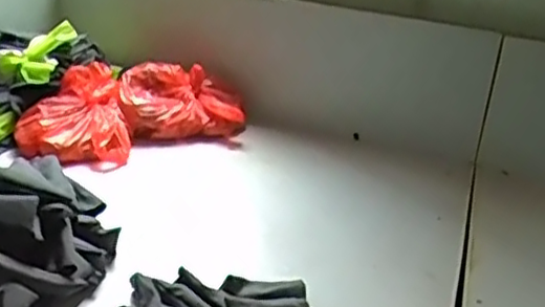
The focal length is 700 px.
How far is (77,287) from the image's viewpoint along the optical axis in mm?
766

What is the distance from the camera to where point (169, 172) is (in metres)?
1.101

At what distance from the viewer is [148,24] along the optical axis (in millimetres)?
1474

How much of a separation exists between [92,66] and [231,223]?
43.6cm

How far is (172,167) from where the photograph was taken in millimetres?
1110

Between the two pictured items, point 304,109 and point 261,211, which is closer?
point 261,211

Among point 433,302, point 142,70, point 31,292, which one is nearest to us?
point 31,292

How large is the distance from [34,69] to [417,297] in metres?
0.729

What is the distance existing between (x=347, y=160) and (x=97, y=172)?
0.424 metres

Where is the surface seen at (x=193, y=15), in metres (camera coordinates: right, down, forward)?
(-0.155, -0.272, 1.385)

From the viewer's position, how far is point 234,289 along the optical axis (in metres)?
0.801

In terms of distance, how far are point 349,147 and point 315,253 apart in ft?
1.234

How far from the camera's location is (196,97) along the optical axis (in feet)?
4.119

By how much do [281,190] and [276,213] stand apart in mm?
45

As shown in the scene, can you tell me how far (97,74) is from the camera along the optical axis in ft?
4.037

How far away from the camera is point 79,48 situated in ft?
3.989

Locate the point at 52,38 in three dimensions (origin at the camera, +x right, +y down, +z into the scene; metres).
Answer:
(-0.372, -0.195, 1.200)

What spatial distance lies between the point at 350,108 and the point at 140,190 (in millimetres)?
454

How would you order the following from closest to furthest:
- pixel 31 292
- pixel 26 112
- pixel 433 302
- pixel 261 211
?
pixel 31 292 < pixel 433 302 < pixel 261 211 < pixel 26 112

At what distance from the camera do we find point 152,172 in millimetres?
1105

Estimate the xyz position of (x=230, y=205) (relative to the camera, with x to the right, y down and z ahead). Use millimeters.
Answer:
(-60, 75, 1006)

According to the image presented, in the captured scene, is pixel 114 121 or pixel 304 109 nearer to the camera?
pixel 114 121
